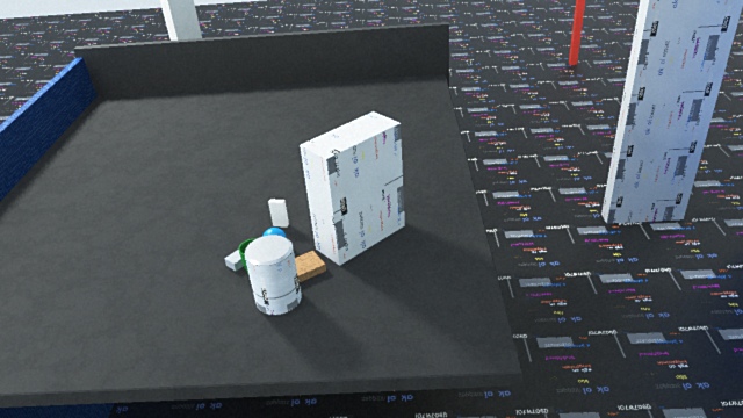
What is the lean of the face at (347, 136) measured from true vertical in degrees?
90°
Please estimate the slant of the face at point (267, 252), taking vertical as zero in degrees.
90°
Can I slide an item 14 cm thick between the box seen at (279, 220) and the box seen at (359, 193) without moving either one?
No
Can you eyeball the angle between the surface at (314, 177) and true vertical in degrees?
0°
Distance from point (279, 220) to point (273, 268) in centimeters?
26 cm
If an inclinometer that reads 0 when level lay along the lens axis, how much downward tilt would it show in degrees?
34°
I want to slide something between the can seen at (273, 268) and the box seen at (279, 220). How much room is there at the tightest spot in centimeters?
17 cm
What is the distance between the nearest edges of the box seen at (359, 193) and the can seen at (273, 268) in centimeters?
9 cm
